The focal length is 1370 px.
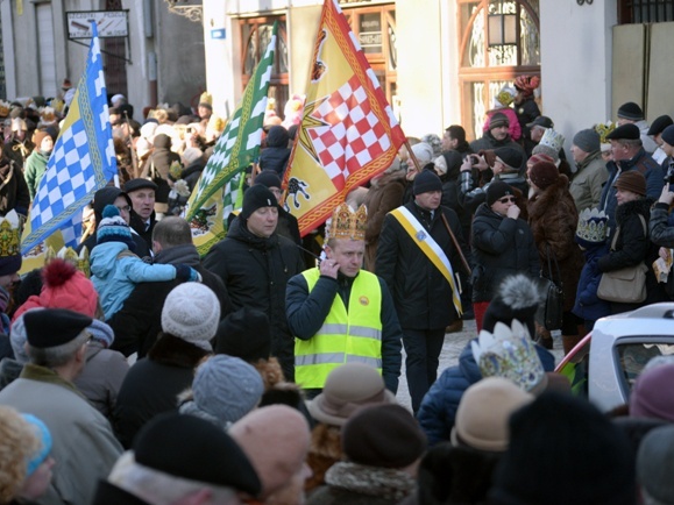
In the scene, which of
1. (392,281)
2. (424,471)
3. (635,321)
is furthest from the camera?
(392,281)

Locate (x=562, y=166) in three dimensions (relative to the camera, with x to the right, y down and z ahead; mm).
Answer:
(2131, -807, 12988)

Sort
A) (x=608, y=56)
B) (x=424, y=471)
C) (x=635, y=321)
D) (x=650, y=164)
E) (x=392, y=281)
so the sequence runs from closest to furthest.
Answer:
(x=424, y=471), (x=635, y=321), (x=392, y=281), (x=650, y=164), (x=608, y=56)

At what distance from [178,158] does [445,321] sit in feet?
26.0

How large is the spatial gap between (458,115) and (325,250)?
32.9 feet

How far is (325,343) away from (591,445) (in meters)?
4.49

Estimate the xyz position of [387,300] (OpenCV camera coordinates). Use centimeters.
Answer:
(28, 27, 755)

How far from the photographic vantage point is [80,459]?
5036 mm

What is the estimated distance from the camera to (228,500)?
339 centimetres

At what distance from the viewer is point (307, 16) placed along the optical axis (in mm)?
20512

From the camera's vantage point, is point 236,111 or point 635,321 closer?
point 635,321

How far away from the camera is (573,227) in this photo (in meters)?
10.7

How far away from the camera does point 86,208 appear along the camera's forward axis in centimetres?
1130

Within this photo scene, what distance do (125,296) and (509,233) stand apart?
3396mm

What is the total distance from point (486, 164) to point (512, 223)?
2781mm

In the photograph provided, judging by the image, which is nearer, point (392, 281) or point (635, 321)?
point (635, 321)

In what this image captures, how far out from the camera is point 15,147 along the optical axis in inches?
774

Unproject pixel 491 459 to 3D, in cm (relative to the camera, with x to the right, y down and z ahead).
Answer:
(44, 59, 394)

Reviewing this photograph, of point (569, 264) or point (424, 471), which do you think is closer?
point (424, 471)

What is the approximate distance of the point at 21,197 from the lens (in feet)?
49.2

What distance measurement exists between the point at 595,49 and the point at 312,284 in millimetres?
8177

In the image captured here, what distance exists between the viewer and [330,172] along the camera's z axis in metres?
10.3

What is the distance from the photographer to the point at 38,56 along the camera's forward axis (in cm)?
3332
